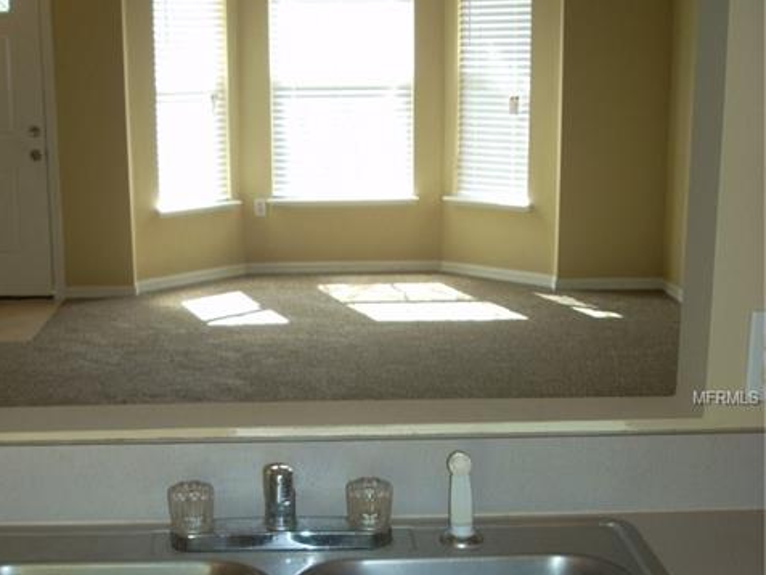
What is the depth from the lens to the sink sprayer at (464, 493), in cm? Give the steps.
Opposite edges: (461, 450), (461, 547)
True size parallel to the image plane: about 11.1 cm
Apparent size = 547 - 450 = 97 px
Focal length: about 1320 px
Distance = focal length * true size / apparent size = 1320 * 11.1 / 97 = 151.1 cm
